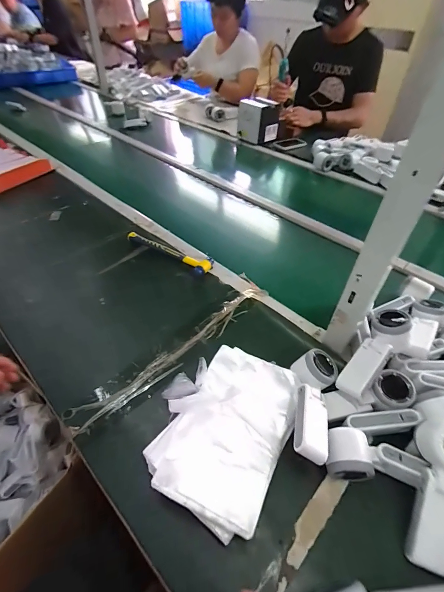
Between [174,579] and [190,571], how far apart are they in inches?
0.74

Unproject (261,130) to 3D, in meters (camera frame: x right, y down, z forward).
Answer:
(0.170, -0.704, 1.281)

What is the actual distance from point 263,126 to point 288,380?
1.160 meters

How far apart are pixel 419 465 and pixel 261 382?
22.2 cm

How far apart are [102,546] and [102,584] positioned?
5.9cm

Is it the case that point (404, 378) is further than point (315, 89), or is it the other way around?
point (315, 89)

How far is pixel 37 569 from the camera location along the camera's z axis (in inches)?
22.23

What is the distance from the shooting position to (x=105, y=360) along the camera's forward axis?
2.201 feet

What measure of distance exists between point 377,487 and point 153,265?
23.37 inches

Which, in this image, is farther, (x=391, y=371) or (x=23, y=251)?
(x=23, y=251)

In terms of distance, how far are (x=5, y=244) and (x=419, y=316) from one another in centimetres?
96.2

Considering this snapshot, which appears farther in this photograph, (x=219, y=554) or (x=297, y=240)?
(x=297, y=240)

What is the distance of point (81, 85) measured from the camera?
2.017m

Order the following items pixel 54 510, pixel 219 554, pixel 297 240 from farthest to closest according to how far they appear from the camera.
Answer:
pixel 297 240
pixel 54 510
pixel 219 554

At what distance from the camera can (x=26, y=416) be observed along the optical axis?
0.851 m

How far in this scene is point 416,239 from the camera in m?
1.009

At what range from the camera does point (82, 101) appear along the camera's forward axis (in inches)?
82.00

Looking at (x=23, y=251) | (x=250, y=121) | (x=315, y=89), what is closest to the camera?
(x=23, y=251)

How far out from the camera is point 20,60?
6.005 ft

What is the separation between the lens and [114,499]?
398mm

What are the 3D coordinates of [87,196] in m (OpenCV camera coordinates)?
(-0.435, -0.322, 0.970)

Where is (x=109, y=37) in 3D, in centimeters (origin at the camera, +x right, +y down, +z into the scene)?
(-81.7, -187.3, 217.5)

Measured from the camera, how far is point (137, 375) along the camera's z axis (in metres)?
0.517
